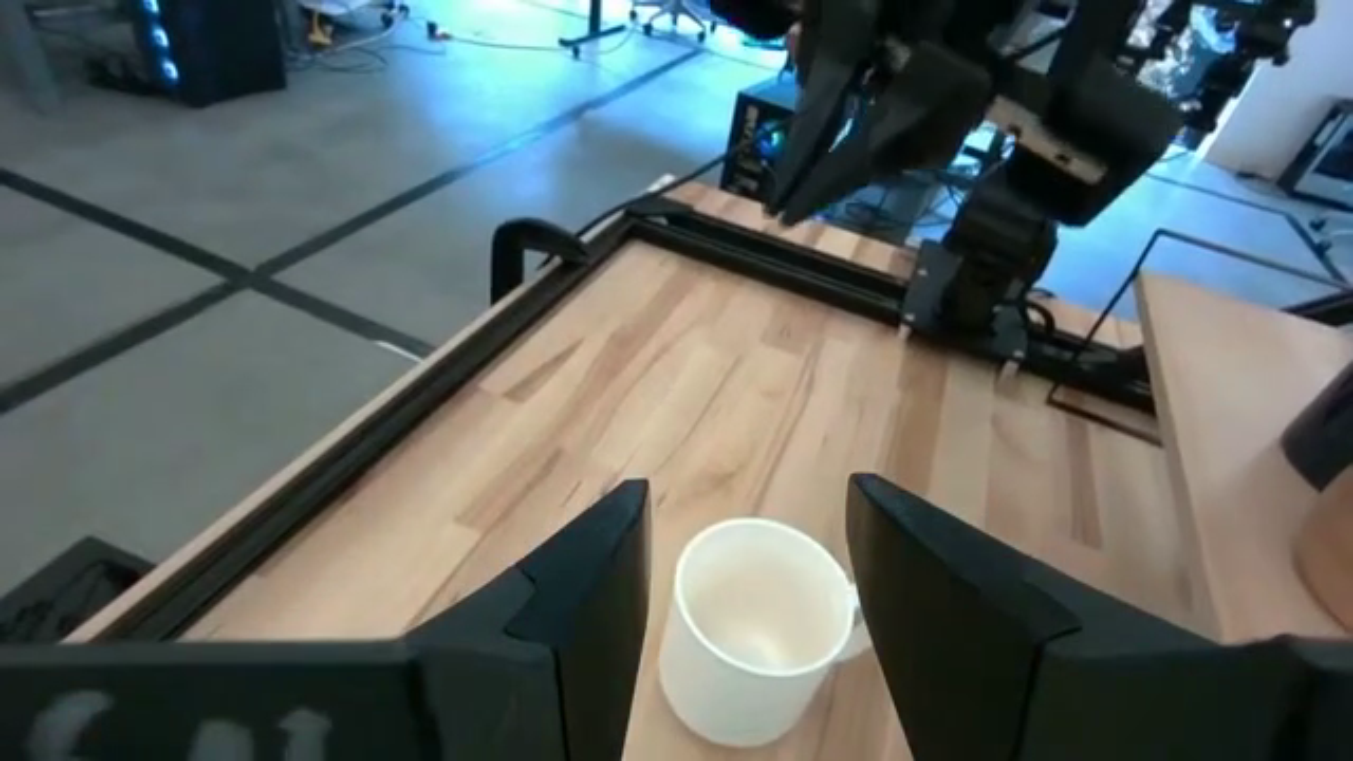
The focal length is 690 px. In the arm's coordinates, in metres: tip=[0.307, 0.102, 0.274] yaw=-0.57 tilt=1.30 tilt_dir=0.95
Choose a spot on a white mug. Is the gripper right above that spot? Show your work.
White mug: at (764, 622)
Going straight down, the gripper lands: below the picture
Error right in the picture ≈ 0.078 m
Error up in the picture ≈ 0.163 m
Picture right, in the arm's axes = (cos(yaw), sin(yaw)) = (cos(-0.57), sin(-0.57)) = (0.842, -0.540)
Picture up, in the arm's axes = (-sin(yaw), cos(yaw)) = (0.540, 0.842)
Move = error right · picture right + error up · picture up = 0.078 · (0.842, -0.540) + 0.163 · (0.540, 0.842) = (0.154, 0.095) m
Target = tip + move = (0.307, 0.102) + (0.154, 0.095) = (0.461, 0.197) m
Distance to move = √(0.154² + 0.095²) = 0.181 m
Lined up (within 0.02 m)? 0.181 ≥ 0.02, so no
